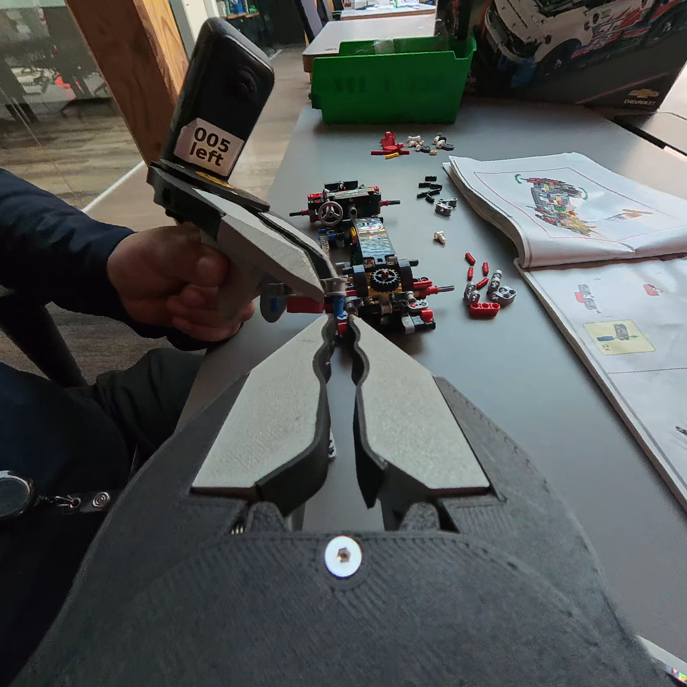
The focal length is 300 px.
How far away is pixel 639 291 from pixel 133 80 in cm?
123.0

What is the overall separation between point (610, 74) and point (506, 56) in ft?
0.62

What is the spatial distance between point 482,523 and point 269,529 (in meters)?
0.04

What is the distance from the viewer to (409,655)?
4.0 cm

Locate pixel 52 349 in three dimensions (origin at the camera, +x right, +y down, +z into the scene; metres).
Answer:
(-0.402, 0.008, 0.416)

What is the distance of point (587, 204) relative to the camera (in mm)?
350

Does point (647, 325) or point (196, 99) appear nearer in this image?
point (196, 99)

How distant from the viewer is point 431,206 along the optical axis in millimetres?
382

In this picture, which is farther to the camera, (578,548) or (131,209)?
(131,209)

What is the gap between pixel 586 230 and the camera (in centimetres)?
30.9

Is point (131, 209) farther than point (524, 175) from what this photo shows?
Yes

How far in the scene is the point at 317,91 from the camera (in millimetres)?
593

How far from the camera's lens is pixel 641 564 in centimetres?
14.2

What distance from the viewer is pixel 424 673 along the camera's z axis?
3.8 cm

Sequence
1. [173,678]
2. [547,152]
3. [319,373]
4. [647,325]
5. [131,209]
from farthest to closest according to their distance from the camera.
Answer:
1. [131,209]
2. [547,152]
3. [647,325]
4. [319,373]
5. [173,678]

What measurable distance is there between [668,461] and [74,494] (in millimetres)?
382

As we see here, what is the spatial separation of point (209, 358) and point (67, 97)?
5.21 m

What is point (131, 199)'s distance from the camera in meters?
2.19

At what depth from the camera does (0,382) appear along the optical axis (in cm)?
22.3

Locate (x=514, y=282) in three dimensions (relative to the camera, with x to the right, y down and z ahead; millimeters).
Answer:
(156, -56, 280)

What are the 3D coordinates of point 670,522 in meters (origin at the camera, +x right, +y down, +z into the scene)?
(0.164, 0.090, 0.152)

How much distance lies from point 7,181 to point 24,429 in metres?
0.21

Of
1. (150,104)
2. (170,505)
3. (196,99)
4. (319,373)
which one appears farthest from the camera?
(150,104)
